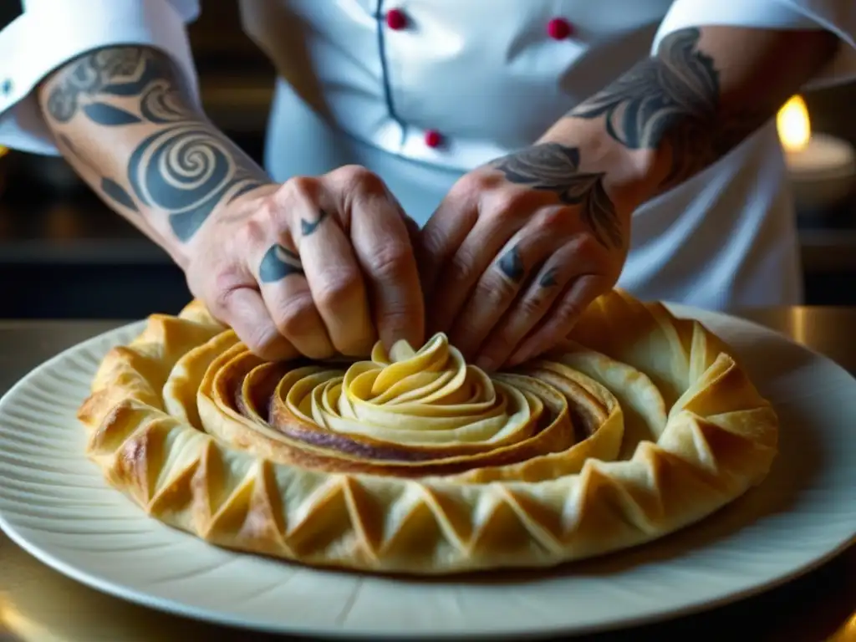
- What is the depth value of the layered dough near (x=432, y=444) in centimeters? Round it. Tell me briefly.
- About 75 centimeters from the camera.
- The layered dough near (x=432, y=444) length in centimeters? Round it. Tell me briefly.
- 29 centimeters or so.
